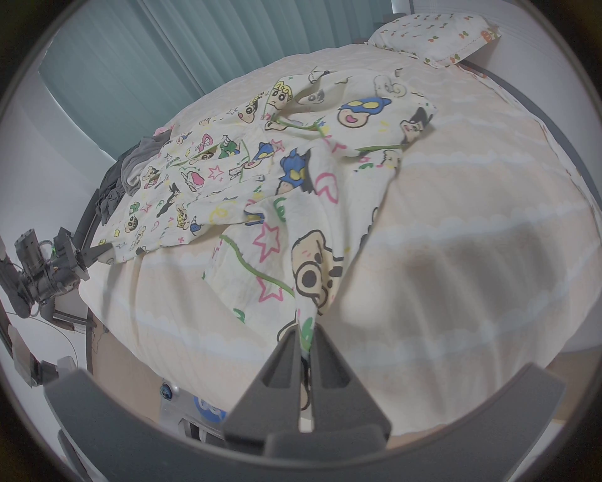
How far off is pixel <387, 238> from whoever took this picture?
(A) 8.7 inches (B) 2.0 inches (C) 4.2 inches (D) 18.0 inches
(C) 4.2 inches
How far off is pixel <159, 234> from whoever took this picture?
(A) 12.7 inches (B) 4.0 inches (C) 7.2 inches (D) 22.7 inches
(C) 7.2 inches
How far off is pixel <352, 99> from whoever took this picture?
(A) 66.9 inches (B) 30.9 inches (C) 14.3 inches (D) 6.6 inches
(D) 6.6 inches
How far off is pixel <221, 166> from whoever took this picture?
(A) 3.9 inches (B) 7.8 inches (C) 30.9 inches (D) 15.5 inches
(B) 7.8 inches
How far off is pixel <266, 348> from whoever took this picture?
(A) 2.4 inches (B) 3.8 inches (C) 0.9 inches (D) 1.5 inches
(B) 3.8 inches
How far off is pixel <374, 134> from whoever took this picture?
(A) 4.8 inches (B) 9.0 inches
(A) 4.8 inches
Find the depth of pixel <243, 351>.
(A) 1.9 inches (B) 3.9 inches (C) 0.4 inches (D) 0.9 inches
(B) 3.9 inches
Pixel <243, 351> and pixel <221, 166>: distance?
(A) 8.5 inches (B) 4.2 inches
(A) 8.5 inches
